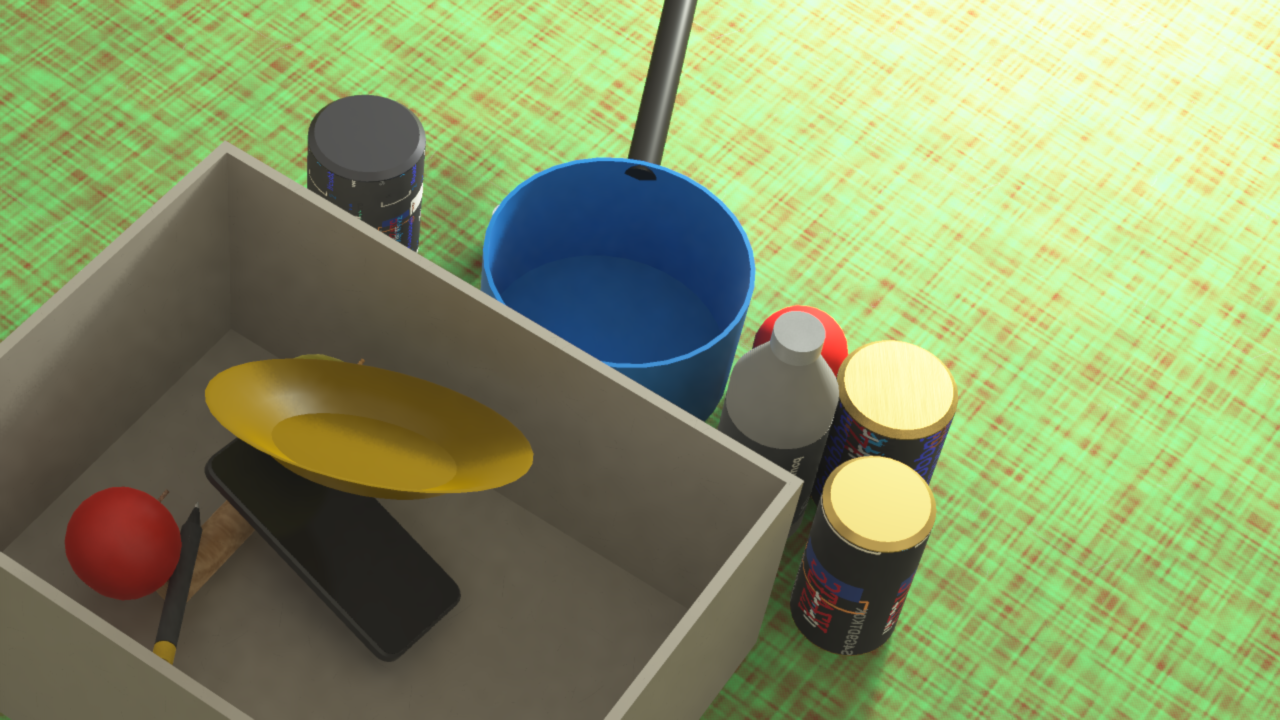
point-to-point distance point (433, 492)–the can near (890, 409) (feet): 1
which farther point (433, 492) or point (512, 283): point (512, 283)
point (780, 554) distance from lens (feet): 5
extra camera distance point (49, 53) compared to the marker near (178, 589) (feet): 1
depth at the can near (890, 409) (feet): 5
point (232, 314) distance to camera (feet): 5
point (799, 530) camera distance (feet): 5
